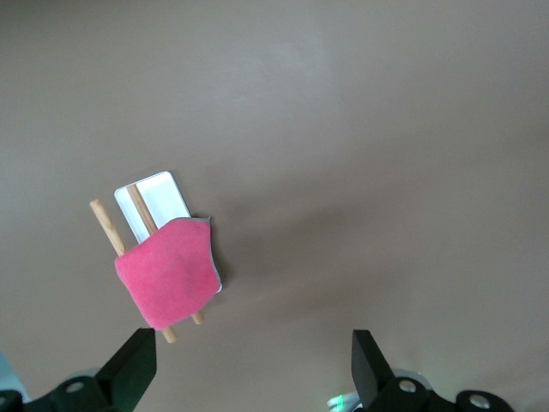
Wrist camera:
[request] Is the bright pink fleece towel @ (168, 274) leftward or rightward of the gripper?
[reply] It's left for the bright pink fleece towel @ (168, 274).
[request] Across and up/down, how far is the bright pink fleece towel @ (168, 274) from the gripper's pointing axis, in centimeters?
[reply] Aligning the claw with the bright pink fleece towel @ (168, 274) in gripper coordinates takes 15.1 cm to the left and 6.2 cm down.
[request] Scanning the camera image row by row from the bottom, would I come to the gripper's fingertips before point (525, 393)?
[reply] No.
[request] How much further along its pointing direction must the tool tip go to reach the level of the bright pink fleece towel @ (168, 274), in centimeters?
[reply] 32.2 cm from the fingertips.
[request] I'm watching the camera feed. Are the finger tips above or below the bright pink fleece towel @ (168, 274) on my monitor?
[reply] The finger tips appear below the bright pink fleece towel @ (168, 274) in the photo.
